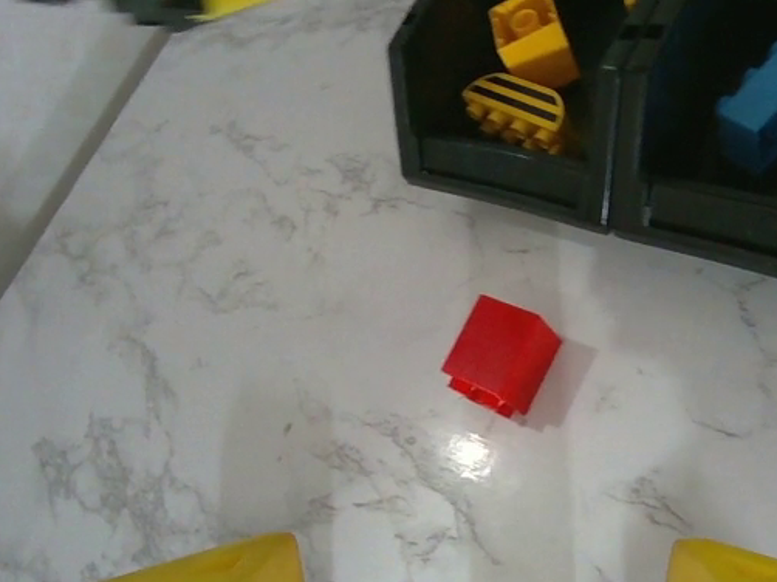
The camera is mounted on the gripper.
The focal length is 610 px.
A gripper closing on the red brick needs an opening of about 1.7 inches.
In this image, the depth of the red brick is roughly 10.0 inches.
